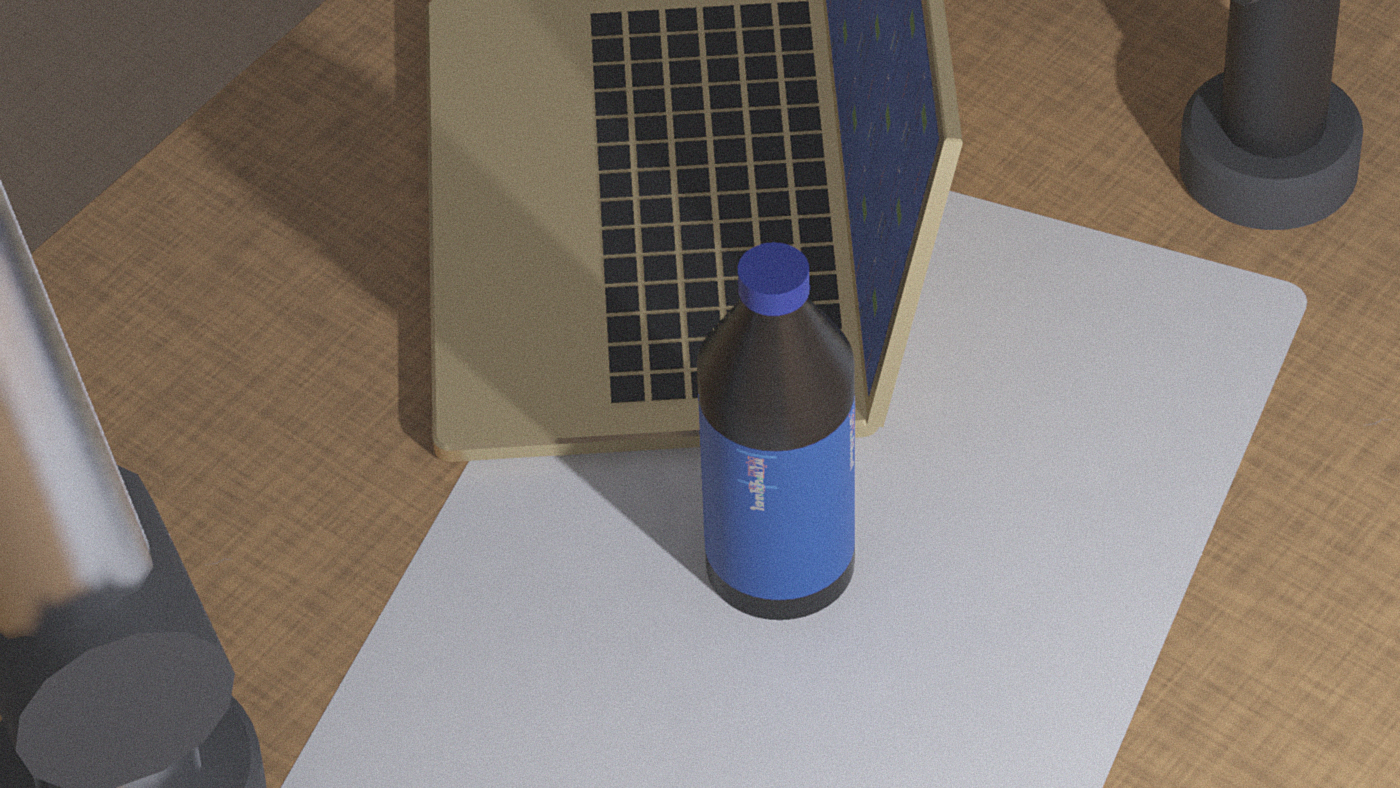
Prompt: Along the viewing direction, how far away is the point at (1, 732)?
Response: Close to 1.87 m.

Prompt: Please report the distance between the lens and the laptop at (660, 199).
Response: 2.10 m, roughly.

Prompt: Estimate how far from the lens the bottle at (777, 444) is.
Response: Roughly 1.85 m from the viewpoint.

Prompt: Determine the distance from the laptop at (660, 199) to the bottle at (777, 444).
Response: approx 0.28 m

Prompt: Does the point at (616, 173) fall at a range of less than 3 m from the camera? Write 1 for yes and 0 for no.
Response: 1

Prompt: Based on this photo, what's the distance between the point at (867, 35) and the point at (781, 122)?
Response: 0.09 m or so.

